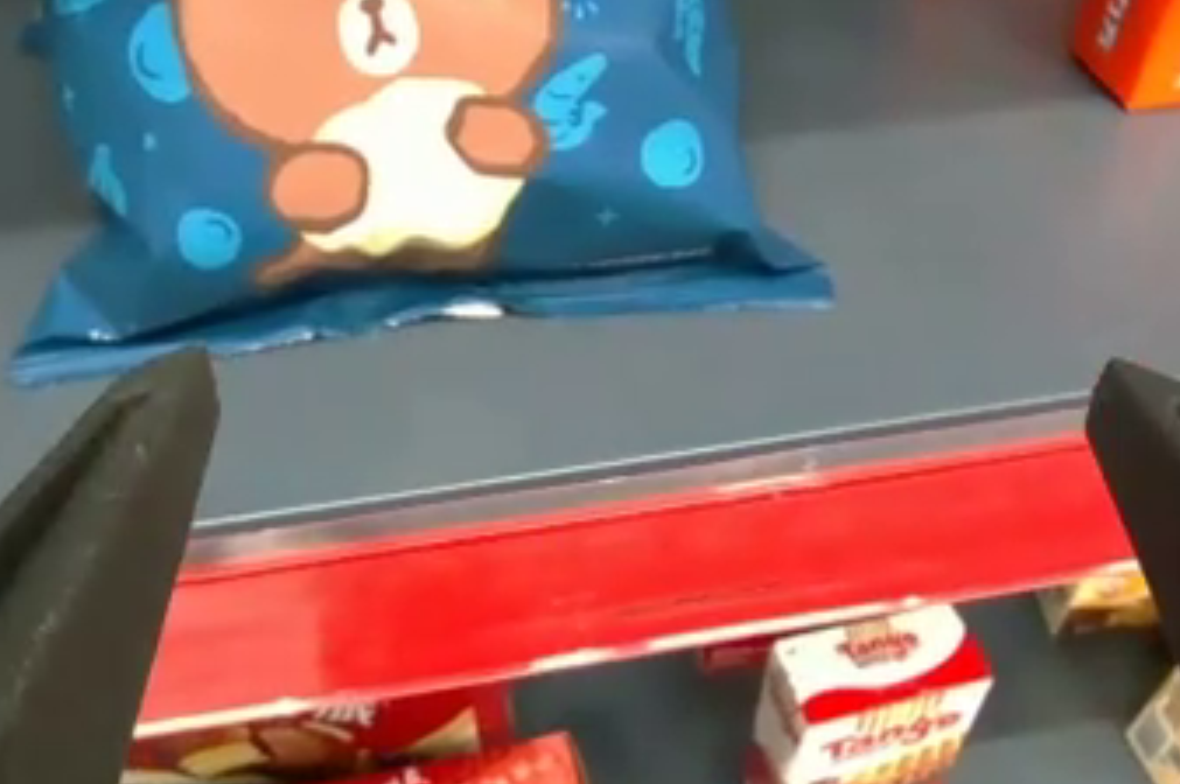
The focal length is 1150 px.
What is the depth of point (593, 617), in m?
0.287
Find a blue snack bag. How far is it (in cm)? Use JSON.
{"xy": [386, 36], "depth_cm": 25.1}
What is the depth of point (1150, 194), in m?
0.357
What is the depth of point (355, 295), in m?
0.299
